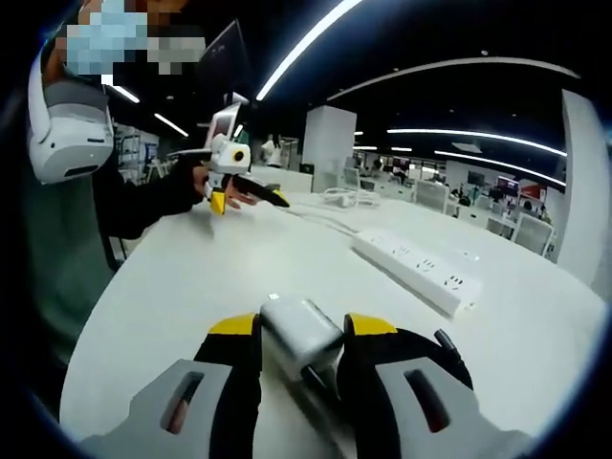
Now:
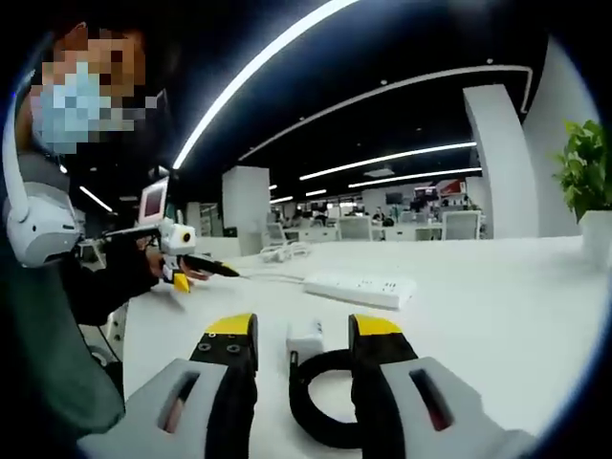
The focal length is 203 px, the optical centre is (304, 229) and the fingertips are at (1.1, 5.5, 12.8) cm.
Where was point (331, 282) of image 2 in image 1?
[386, 247]
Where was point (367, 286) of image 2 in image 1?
[427, 270]
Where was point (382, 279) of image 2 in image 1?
[447, 268]
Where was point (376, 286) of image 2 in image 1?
[438, 274]
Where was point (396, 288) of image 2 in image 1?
[460, 287]
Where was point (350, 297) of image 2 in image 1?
[401, 276]
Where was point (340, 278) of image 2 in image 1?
[399, 246]
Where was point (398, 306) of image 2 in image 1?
[454, 312]
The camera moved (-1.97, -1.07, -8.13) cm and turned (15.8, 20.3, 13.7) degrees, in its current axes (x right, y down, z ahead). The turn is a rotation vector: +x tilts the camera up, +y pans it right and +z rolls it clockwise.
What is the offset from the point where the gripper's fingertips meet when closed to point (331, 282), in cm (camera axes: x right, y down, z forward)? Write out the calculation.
In image 1: (386, 247)
Lens distortion: too large to triangulate
Estimated depth ≈ 38.1 cm
Right of the camera ≈ 5.2 cm
Down from the camera ≈ 10.2 cm
From the fingertips = (right, down, depth) − fingertips = (5.2, 10.2, 38.1) − (1.1, 5.5, 12.8) = (4.1, 4.7, 25.3) cm
Would closing now pinch that exact spot? no
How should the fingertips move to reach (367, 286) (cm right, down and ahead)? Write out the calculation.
In image 1: (427, 270)
Lens distortion: too large to triangulate
Estimated depth ≈ 32.4 cm
Right of the camera ≈ 10.8 cm
Down from the camera ≈ 9.6 cm
From the fingertips = (right, down, depth) − fingertips = (10.8, 9.6, 32.4) − (1.1, 5.5, 12.8) = (9.7, 4.1, 19.6) cm
Would closing now pinch that exact spot? no
